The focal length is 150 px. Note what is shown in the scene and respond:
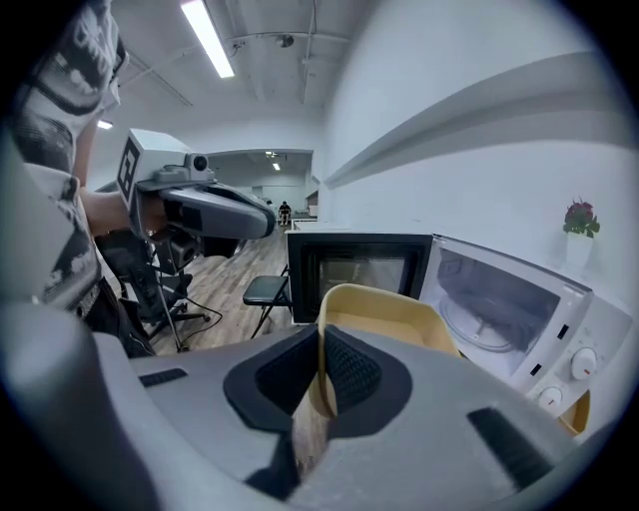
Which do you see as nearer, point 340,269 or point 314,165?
point 340,269

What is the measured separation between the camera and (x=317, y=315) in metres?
0.373

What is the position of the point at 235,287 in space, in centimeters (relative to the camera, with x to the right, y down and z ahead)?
(-114.0, 47.6, 182.5)

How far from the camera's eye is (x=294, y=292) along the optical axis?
350 millimetres

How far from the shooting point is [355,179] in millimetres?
1652

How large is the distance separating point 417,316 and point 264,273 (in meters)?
2.350

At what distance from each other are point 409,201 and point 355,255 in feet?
2.541

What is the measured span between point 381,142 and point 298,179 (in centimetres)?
429.7

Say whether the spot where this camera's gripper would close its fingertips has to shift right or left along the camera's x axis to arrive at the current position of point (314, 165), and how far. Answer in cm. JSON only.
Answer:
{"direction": "left", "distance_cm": 13.0}

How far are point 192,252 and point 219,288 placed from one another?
81.66 inches

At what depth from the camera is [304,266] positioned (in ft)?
1.094

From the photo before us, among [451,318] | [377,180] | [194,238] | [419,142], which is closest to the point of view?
[194,238]

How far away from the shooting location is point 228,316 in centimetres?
131.1

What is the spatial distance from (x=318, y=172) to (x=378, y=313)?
10.785ft

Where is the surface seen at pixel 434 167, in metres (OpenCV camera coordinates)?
(0.594, -0.444, 0.610)

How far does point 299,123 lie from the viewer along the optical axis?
8.317ft

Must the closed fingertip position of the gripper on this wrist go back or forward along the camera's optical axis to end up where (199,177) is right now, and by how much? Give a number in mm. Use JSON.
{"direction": "forward", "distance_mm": 22}

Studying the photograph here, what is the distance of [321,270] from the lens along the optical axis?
348mm

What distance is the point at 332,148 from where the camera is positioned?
2.050 meters

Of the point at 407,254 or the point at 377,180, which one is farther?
the point at 377,180

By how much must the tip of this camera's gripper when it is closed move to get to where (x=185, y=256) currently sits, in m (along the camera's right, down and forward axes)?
(-0.143, -0.048, 0.028)

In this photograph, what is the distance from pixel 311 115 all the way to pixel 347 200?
2.319 metres

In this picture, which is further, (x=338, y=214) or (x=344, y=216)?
(x=338, y=214)

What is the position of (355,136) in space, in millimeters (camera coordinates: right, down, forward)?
(331, -1090, 1189)

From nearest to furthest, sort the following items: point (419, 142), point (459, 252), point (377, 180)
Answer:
point (459, 252) < point (419, 142) < point (377, 180)

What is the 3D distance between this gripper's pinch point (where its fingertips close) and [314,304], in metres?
0.274

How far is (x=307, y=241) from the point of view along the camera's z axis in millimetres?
315
